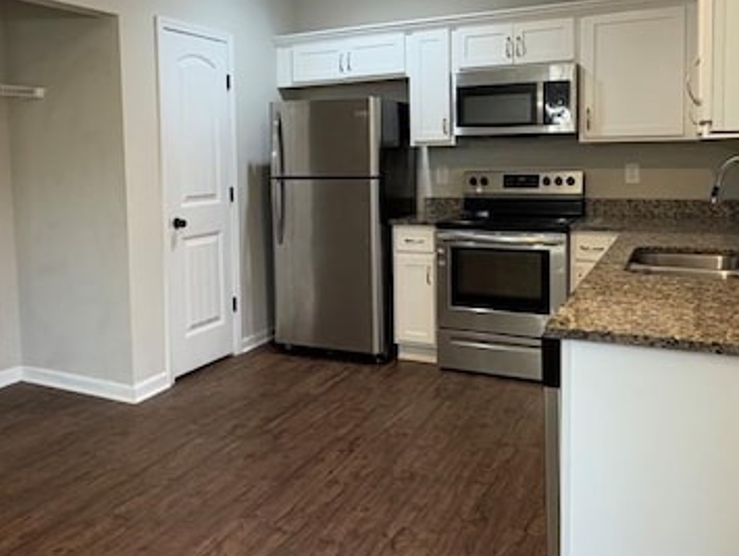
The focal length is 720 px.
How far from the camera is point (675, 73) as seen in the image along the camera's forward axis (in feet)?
12.7

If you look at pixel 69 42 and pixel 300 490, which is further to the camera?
pixel 69 42

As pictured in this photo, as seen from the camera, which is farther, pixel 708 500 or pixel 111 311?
pixel 111 311

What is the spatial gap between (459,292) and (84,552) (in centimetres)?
246

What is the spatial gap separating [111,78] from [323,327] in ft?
6.47

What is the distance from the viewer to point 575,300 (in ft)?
6.67

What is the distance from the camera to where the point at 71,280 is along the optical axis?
3.86 m

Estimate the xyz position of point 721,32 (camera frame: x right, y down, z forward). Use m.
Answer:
(0.80, -0.56, 1.63)

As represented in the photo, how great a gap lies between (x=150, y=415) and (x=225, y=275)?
110 cm

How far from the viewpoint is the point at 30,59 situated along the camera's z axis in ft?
12.2

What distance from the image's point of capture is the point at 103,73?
3.52 m

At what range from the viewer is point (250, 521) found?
8.68 ft

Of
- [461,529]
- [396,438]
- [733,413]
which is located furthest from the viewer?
[396,438]

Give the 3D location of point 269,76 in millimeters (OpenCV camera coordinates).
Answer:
(-685, -1381, 4749)

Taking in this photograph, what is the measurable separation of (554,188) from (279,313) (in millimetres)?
1894

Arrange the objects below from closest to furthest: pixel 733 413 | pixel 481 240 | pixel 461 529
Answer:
pixel 733 413 → pixel 461 529 → pixel 481 240

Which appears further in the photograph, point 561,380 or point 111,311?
point 111,311

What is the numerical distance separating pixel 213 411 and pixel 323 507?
114cm

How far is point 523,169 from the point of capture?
4.53 meters

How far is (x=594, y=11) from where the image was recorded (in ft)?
13.0

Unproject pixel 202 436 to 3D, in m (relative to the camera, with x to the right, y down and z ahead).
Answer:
(-0.78, 0.72, 3.38)

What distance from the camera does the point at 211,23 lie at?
4115 millimetres

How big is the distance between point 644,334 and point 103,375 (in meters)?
3.03
